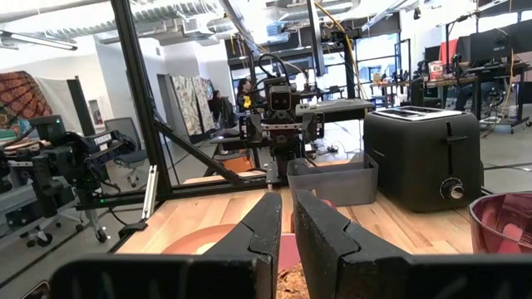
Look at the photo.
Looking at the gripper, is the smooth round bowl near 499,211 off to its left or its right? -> right
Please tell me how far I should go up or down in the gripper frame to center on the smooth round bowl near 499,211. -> 126 mm down
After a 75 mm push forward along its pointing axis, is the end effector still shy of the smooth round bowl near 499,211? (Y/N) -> Y
